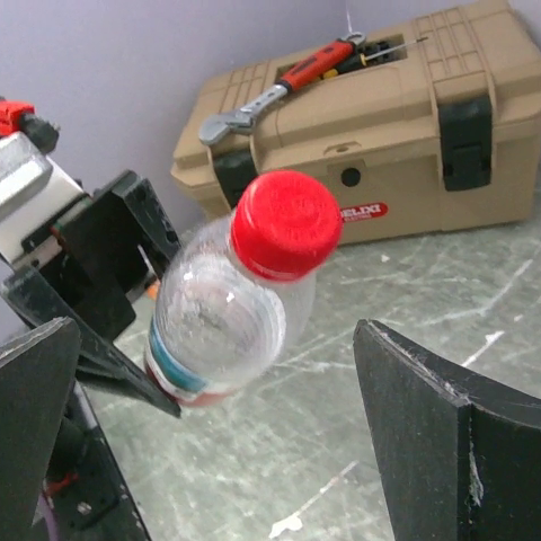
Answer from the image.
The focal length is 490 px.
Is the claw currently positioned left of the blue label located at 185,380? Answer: Nope
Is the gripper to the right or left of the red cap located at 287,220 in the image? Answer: Left
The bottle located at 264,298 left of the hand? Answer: Nope
